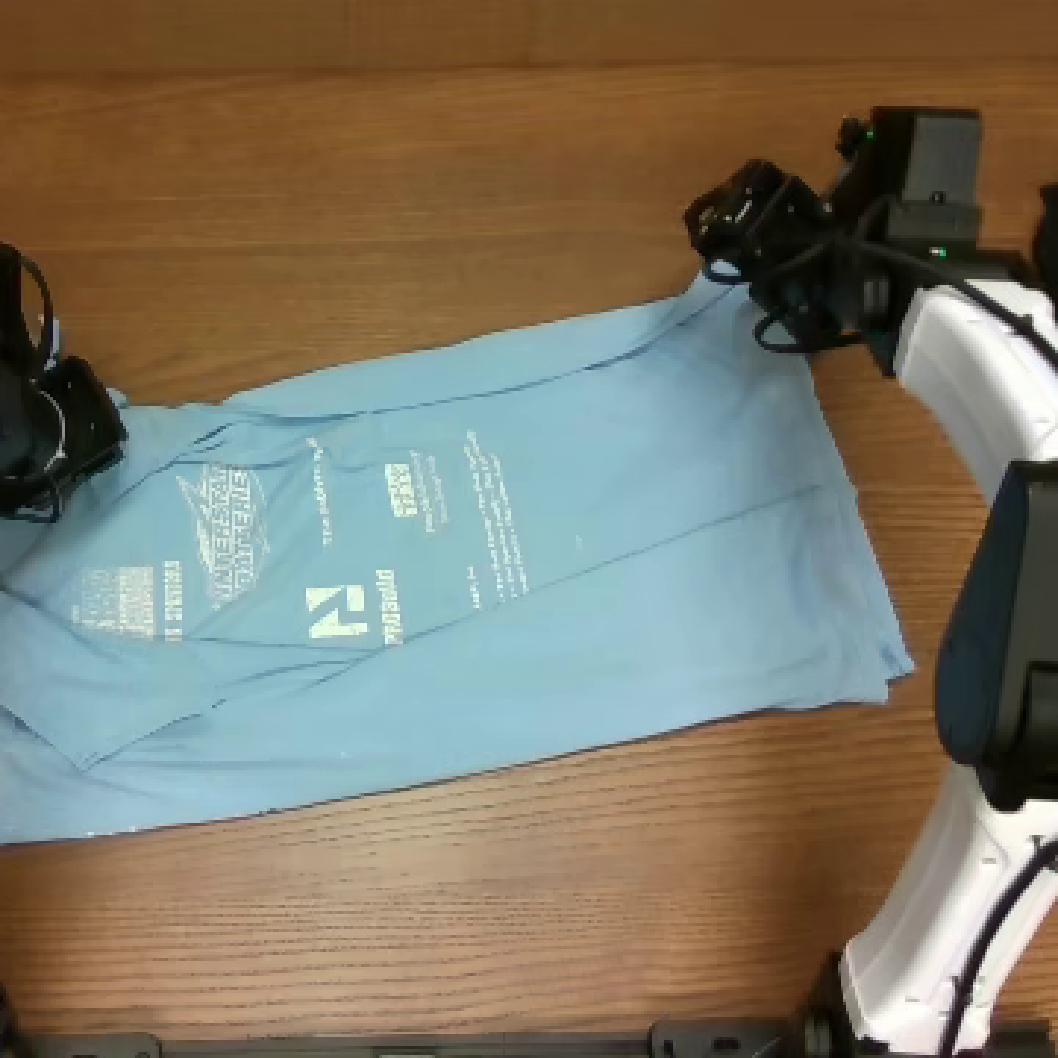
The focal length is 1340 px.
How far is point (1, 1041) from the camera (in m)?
0.69
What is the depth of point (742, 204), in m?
0.85
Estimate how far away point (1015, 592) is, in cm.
50.8
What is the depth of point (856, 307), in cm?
70.5
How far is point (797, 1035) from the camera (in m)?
0.72
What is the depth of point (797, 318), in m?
0.86
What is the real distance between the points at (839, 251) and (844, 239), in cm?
1.8
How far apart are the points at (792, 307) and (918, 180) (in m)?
0.15
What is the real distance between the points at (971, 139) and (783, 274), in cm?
14.5
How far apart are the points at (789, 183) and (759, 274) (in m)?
0.06
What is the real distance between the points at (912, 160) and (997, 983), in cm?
42.1
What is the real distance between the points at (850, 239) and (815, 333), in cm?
9.3
